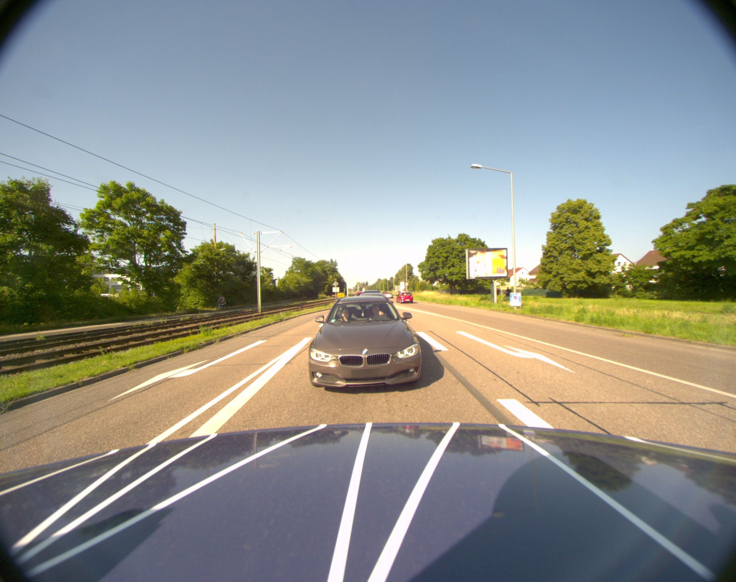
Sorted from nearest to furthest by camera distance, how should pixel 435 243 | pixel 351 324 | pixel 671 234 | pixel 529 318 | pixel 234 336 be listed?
pixel 351 324 < pixel 234 336 < pixel 529 318 < pixel 671 234 < pixel 435 243

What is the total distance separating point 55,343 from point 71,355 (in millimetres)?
4019

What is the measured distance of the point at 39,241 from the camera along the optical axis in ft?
52.4

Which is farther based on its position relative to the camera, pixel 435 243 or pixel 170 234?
pixel 435 243

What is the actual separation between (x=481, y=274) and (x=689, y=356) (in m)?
18.1

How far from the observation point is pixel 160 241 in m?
22.5

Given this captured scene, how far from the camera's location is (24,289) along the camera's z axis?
15666mm

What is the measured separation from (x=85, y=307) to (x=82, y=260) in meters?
4.24

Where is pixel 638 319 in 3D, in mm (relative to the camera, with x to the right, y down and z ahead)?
(11184, 1061, 10759)

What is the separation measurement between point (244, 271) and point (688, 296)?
59.4 meters

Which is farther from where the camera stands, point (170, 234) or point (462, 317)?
point (170, 234)

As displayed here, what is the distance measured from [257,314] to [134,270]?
11074 mm

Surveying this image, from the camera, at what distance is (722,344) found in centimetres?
681

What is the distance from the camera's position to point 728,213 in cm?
2124

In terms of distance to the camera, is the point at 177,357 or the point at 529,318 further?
the point at 529,318

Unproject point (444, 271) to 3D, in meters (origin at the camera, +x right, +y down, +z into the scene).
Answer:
(17.04, -4.96, 58.46)

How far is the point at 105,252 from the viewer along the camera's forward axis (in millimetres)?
20321

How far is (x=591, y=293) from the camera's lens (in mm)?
42448

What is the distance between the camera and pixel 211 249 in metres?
30.9

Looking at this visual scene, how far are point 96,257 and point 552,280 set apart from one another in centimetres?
5344

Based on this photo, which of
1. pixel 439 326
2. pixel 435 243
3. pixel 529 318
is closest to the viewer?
pixel 439 326

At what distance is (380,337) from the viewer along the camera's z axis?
437cm

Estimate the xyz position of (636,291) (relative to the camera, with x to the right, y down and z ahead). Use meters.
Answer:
(37.56, -0.30, 36.34)
